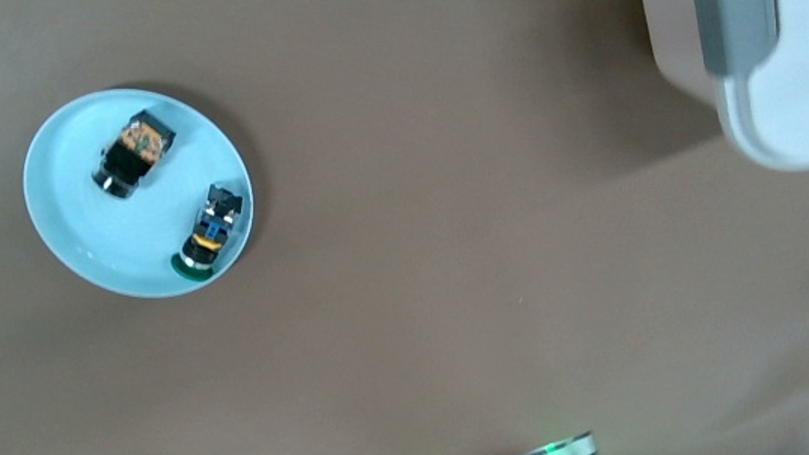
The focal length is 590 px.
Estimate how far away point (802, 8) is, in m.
0.32
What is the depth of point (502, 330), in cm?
60.0
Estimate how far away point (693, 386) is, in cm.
65.8
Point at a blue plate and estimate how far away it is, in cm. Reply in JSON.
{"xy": [118, 243], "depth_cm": 52.4}
